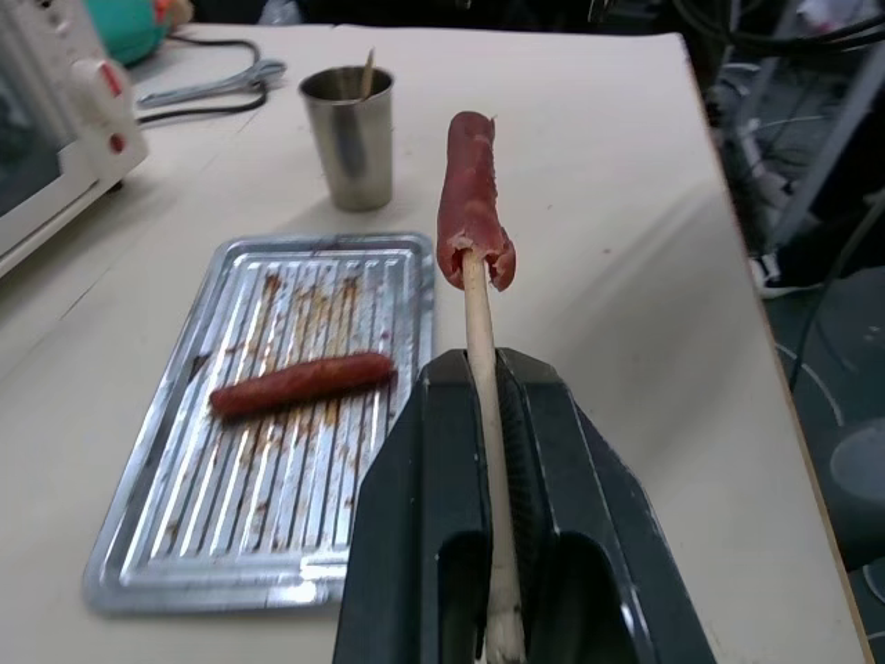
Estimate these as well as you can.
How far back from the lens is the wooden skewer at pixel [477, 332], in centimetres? It's roughly 10.2 cm from the lens.
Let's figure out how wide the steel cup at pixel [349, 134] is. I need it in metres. I'd estimate 0.052 m.
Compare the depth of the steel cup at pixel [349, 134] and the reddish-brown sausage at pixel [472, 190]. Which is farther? The steel cup.
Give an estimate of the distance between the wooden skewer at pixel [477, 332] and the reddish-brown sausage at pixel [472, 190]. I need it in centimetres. Looks like 5.3 cm.
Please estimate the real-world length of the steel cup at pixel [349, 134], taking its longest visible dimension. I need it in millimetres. Estimated 97 mm.
